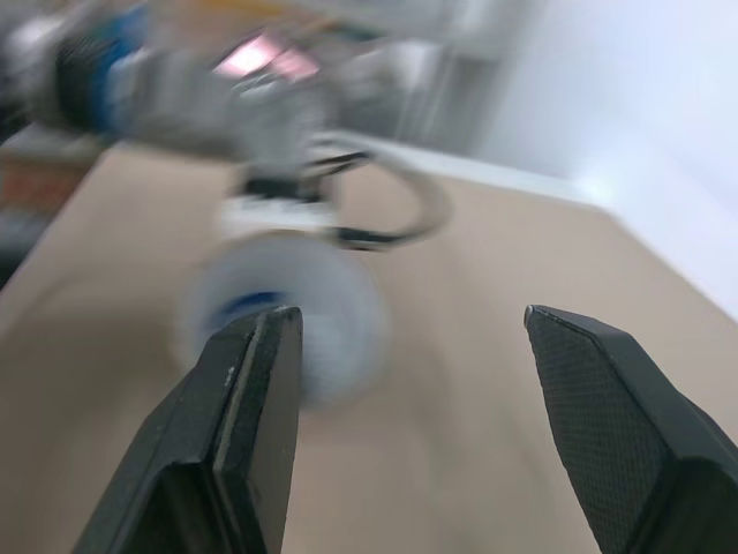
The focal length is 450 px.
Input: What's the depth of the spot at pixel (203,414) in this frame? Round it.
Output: Approximately 6cm.
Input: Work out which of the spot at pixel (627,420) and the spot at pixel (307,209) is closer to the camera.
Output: It looks like the spot at pixel (627,420) is nearer.
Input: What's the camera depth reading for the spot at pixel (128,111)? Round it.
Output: Maybe 24cm.
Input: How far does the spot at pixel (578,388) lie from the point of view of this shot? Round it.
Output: I'd say 8cm.
